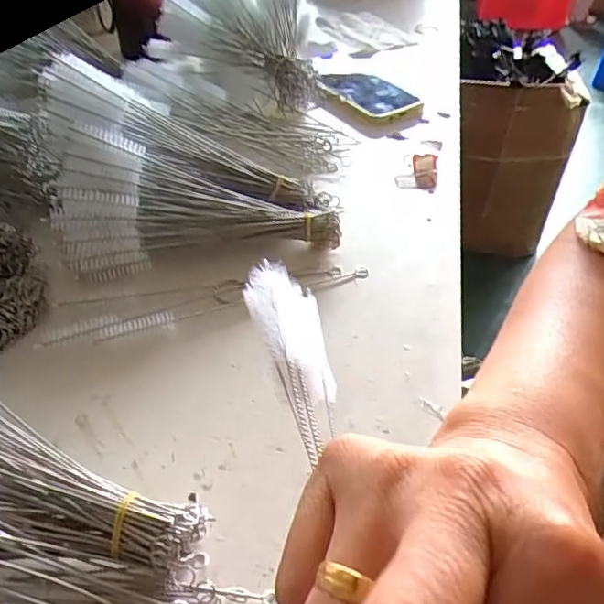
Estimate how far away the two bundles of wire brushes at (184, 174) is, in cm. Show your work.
Edge pixels: (50, 213), (338, 213)
Actual size ~ 21.4 cm
Size in pixels = 338 - 50 = 288 px
Focal length ~ 580 px
Distance from the camera = focal length * actual size / size in pixels = 580 * 21.4 / 288 = 43.1 cm
